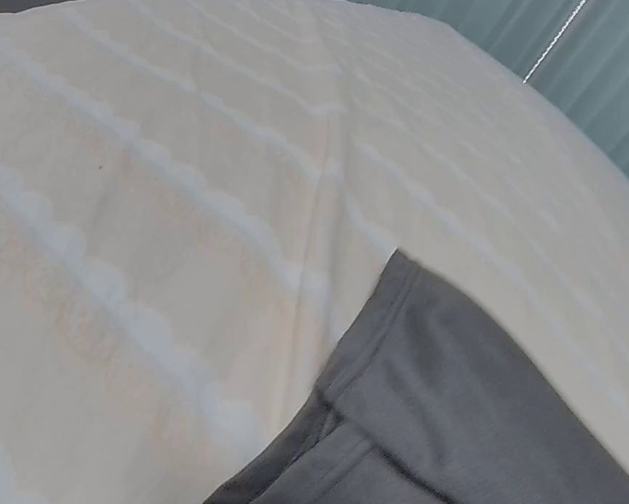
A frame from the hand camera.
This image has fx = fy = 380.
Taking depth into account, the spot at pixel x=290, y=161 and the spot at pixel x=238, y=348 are 0.136 m apart.
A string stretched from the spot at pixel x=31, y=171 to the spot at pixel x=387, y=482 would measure 0.224 m.
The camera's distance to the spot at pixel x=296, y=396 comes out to 0.139 m.
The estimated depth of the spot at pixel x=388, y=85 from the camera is 0.431 m.
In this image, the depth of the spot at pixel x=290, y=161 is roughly 0.242 m.
